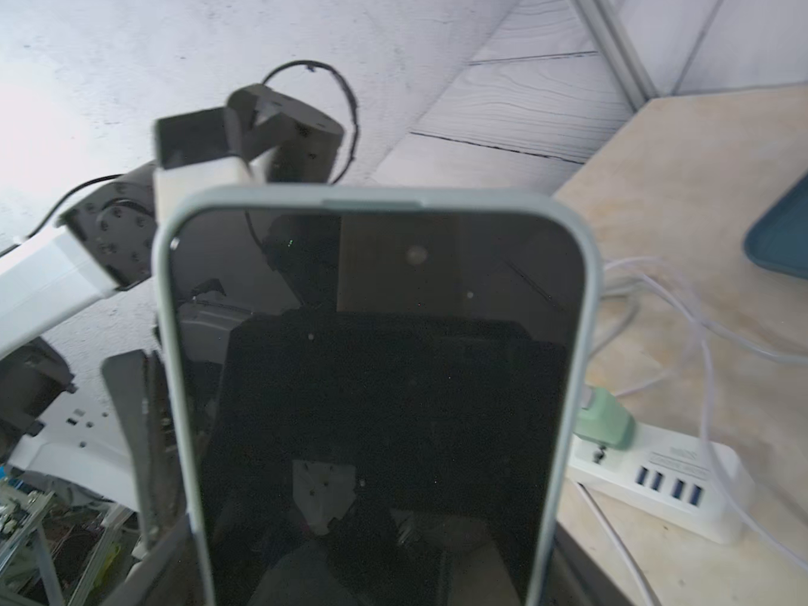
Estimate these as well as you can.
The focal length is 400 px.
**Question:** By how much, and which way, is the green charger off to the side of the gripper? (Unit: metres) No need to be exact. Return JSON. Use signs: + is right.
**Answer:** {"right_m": 0.16}

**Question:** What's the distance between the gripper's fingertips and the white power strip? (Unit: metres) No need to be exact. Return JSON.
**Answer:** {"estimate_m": 0.26}

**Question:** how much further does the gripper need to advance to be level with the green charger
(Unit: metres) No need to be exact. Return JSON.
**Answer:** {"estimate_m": 0.15}

